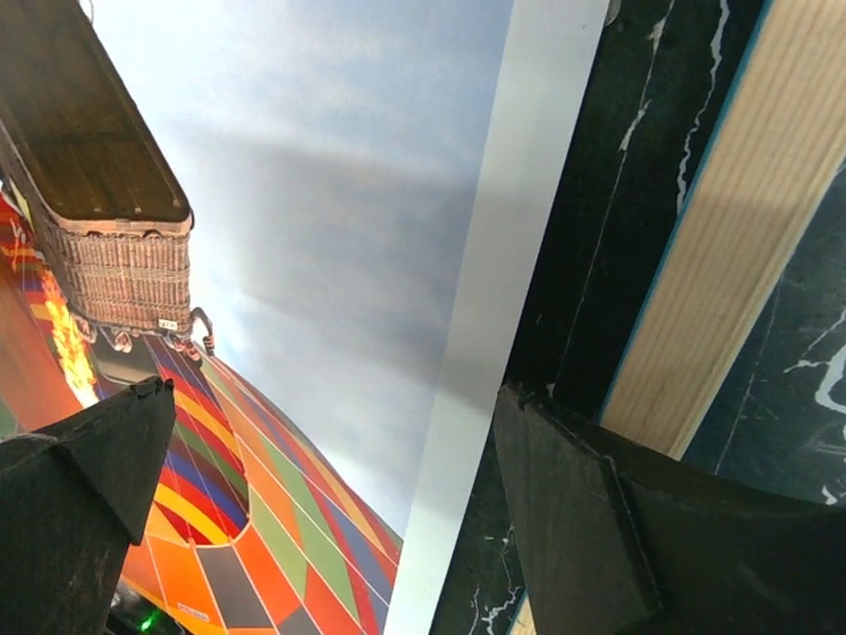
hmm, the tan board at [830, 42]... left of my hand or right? right
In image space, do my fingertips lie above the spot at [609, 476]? yes
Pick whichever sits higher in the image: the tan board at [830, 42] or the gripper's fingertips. the tan board at [830, 42]
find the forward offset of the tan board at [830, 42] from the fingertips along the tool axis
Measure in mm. 9 millimeters
